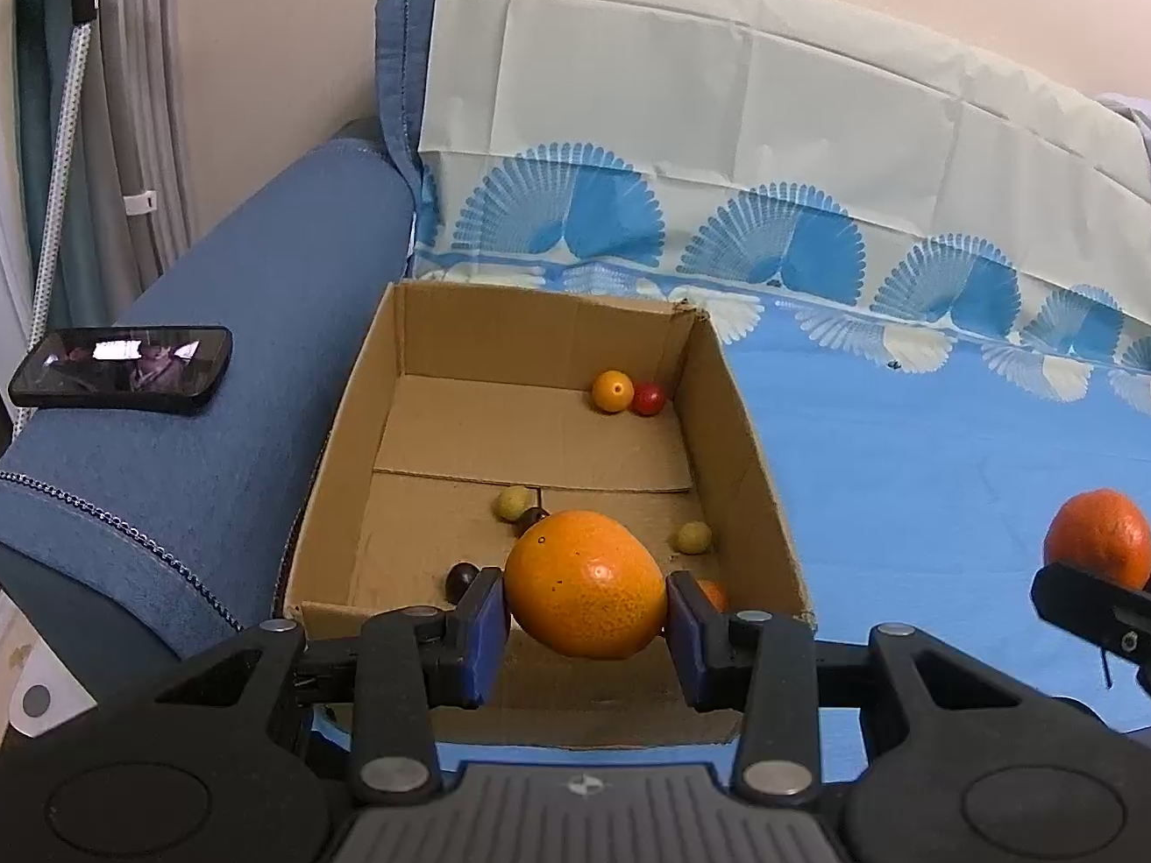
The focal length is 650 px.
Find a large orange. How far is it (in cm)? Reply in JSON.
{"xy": [583, 581], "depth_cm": 13.4}
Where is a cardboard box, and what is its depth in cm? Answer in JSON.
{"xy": [748, 455], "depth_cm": 45.7}
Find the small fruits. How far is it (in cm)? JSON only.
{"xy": [608, 391], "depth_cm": 59.7}
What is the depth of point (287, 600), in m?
0.293
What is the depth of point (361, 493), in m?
0.465
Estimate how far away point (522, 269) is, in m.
0.842
